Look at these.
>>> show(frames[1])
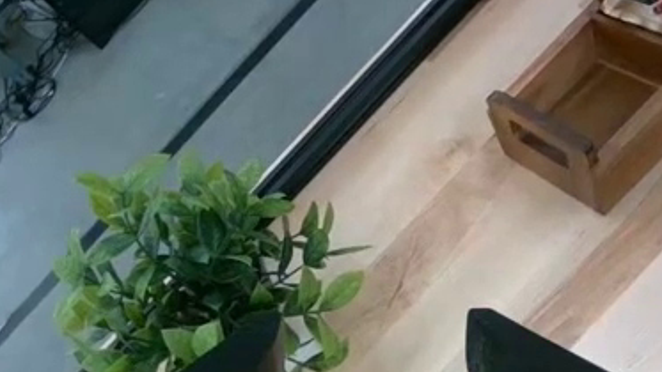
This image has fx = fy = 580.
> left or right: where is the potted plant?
left
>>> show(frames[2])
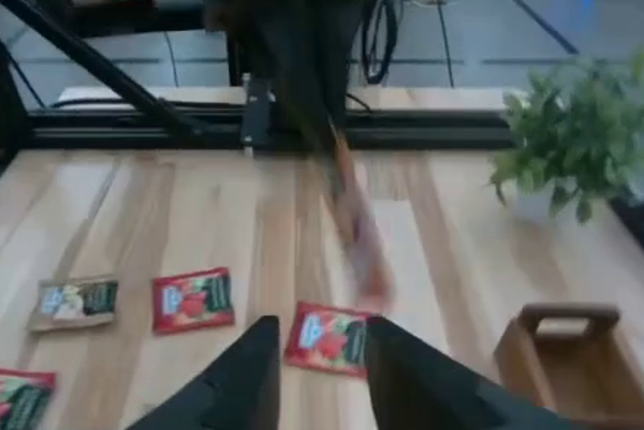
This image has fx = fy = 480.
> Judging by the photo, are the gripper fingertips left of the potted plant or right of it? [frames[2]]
left
